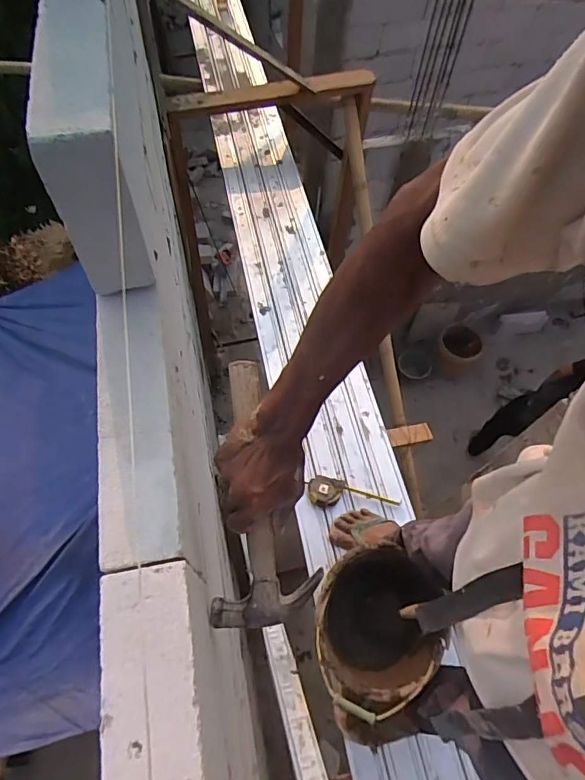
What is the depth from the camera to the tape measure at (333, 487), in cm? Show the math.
Edge pixels: (310, 500), (399, 500)
Real size across the line of sight ~ 24.8 cm
Apparent size = 399 - 310 = 89 px
Focal length ~ 480 px
Depth = focal length * real size / apparent size = 480 * 24.8 / 89 = 133.8 cm
